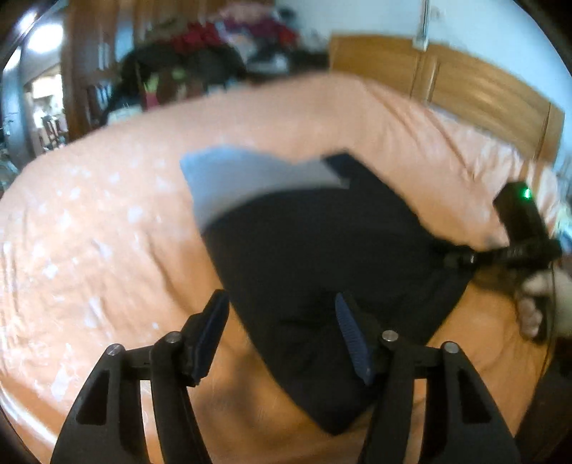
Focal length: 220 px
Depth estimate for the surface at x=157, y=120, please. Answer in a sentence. The camera is separated from the surface at x=157, y=120 by 60.5 centimeters.
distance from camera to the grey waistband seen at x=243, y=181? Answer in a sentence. In camera coordinates, the grey waistband seen at x=243, y=181 has a depth of 25.2 centimeters.
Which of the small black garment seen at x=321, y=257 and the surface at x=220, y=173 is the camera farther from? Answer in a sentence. Between the small black garment seen at x=321, y=257 and the surface at x=220, y=173, the more distant from the lens is the surface at x=220, y=173.
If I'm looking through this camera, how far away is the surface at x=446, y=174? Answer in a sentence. The distance from the camera to the surface at x=446, y=174 is 41.5 centimeters.
